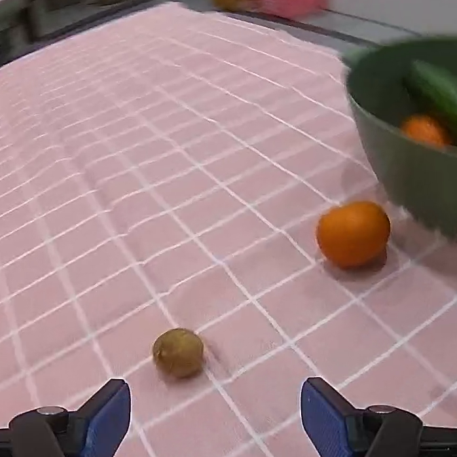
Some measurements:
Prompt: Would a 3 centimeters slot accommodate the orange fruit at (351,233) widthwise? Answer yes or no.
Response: no

